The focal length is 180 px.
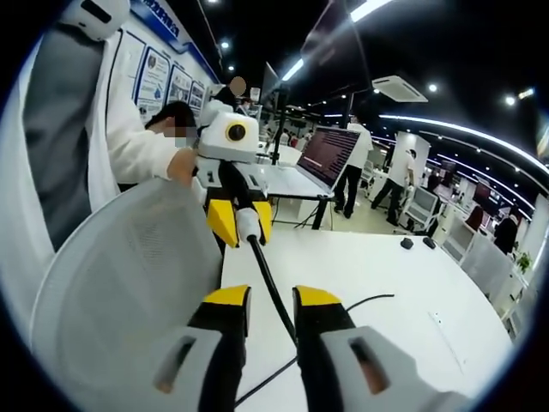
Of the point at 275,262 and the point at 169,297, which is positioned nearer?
the point at 169,297

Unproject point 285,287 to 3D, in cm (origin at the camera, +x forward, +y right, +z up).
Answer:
(38.8, 2.3, -18.3)

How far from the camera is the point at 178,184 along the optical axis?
0.31 metres

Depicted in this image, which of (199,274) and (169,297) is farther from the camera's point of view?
(199,274)

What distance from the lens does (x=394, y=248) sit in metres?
0.64

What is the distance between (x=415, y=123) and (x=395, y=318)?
19.931 feet

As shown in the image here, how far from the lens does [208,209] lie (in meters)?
0.17

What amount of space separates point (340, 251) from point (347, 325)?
54.2cm

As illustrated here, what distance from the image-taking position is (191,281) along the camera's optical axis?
0.29 metres

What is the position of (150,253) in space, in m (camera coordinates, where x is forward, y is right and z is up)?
(0.214, -0.183, -0.068)

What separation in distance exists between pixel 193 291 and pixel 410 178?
12.406 ft

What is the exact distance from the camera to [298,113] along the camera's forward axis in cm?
462.7

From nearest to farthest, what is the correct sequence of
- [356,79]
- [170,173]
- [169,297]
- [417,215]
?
[169,297] < [170,173] < [356,79] < [417,215]

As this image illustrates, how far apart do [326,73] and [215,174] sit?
64.3 centimetres

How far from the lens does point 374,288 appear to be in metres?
0.42

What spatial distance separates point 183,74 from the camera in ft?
6.17

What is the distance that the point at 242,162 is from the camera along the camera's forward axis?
9.58 inches

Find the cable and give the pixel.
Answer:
[268,279]
